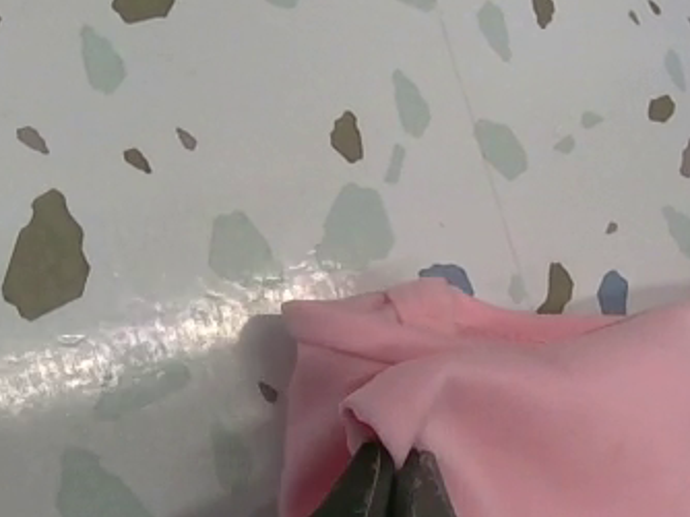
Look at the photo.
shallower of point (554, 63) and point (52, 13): point (52, 13)
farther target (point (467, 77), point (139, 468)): point (467, 77)
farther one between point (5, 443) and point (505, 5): point (505, 5)
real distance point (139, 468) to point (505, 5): 0.157 m
